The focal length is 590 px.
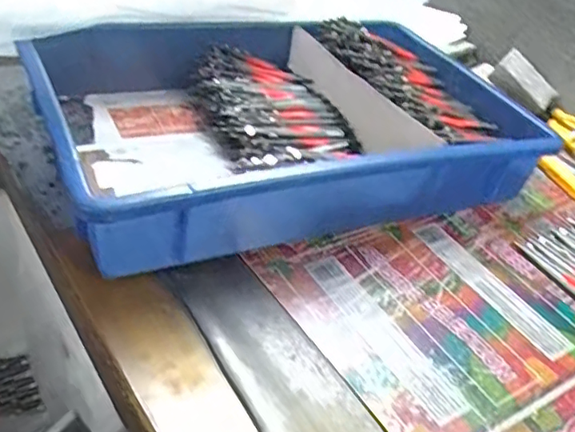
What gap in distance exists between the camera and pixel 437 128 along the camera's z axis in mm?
537

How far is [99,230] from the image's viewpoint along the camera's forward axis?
0.354m

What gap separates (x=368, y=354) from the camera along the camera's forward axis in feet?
1.292

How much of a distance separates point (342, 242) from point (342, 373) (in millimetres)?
129

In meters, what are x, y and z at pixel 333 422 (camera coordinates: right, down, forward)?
(0.027, 0.121, 0.348)

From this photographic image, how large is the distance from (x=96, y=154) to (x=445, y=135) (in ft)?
1.004

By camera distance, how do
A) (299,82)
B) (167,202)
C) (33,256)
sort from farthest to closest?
(33,256)
(299,82)
(167,202)

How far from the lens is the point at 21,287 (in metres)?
0.709

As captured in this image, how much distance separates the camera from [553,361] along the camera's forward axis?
417 mm

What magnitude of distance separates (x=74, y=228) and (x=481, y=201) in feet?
1.140

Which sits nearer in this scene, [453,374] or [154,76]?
[453,374]

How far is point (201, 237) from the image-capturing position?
41.1 centimetres

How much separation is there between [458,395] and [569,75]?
51.3 centimetres

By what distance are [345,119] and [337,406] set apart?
1.007ft

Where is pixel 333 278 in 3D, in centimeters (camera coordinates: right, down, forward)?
(3.4, 4.7, 44.6)

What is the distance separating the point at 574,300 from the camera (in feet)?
1.540

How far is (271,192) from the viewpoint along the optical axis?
409mm

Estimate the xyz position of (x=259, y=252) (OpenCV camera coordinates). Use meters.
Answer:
(-0.021, 0.027, 0.450)

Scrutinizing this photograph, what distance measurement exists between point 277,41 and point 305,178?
0.278 metres

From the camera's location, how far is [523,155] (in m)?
0.514

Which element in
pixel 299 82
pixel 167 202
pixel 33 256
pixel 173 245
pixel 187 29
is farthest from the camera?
pixel 33 256

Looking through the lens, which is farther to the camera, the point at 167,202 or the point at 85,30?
the point at 85,30
